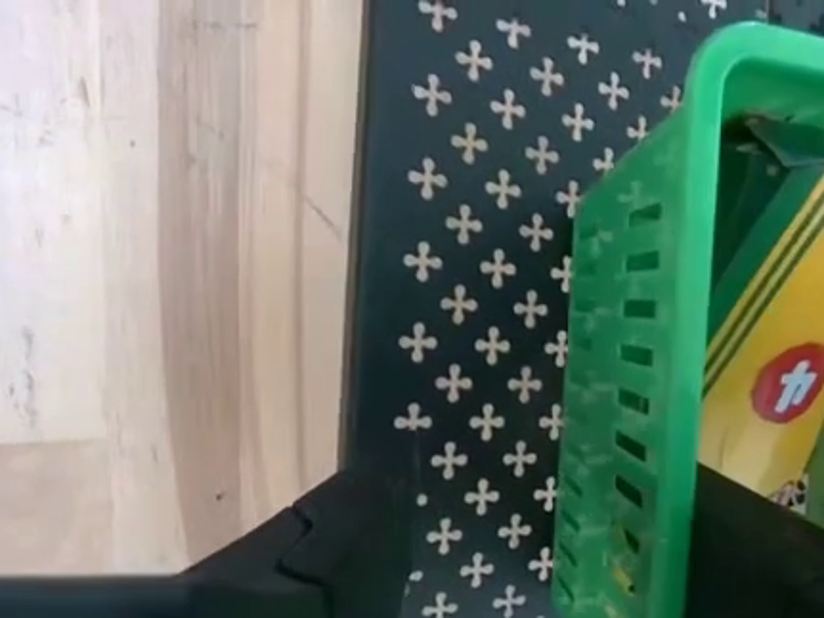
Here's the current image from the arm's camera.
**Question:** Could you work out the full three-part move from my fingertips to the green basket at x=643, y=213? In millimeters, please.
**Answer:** It needs 16 mm right, 42 mm up and 1 mm forward.

